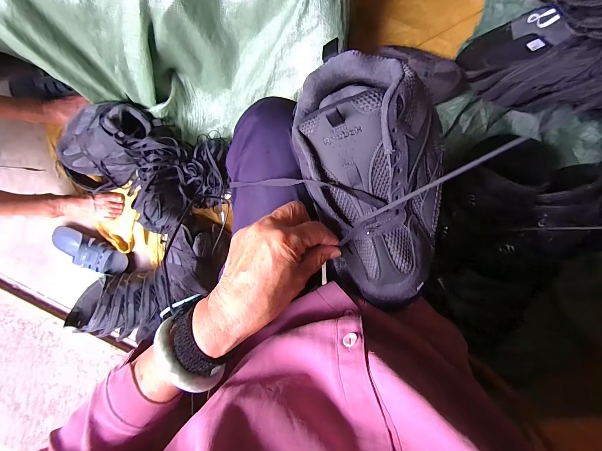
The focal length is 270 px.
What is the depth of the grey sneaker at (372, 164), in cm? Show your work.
Opposite edges: (334, 56), (418, 294)
Actual size across the view ≈ 26.0 cm
Apparent size = √((418 - 334)² + (294 - 56)²) = 252 px
Depth = focal length × actual size / apparent size = 270 × 26.0 / 252 = 27.9 cm
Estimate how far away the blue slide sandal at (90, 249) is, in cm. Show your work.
Opposite edges: (51, 236), (127, 268)
Actual size across the view ≈ 24.1 cm
Apparent size = √((127 - 51)² + (268 - 236)²) = 82 px
Depth = focal length × actual size / apparent size = 270 × 24.1 / 82 = 79.4 cm
